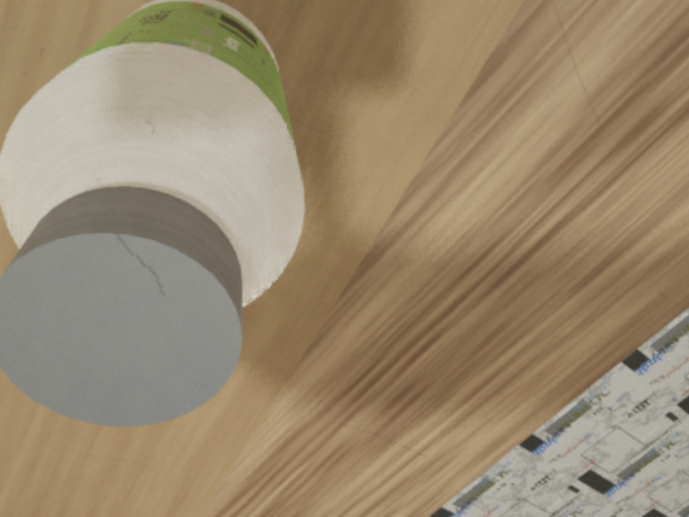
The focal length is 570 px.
[request] please estimate depth for the bottle located at 145,215
a) 0.8in b) 1.4in c) 2.7in
[reply] c
[request] Please report the distance between the lens and the spot at pixel 354,187.
a) 7.8in b) 13.8in c) 4.5in
[reply] a
[request] Need to know if the spot at pixel 648,406 is further from the camera than the spot at pixel 342,326.
a) No b) Yes
[reply] b
[request] Which of the spot at pixel 317,356 and the spot at pixel 577,23 is at the front, depth-wise?
a) the spot at pixel 317,356 b) the spot at pixel 577,23
[reply] b
[request] From the camera, how far is the spot at pixel 5,231?
a) 3.7in b) 5.2in c) 2.6in d) 7.4in
[reply] d
[request] Distance of the spot at pixel 254,449 from the lens?
a) 92.7in b) 44.4in c) 21.3in d) 10.2in
[reply] d
[request] need distance the spot at pixel 5,231 to the bottle located at 145,215
a) 5.9in b) 9.2in c) 14.5in
[reply] a
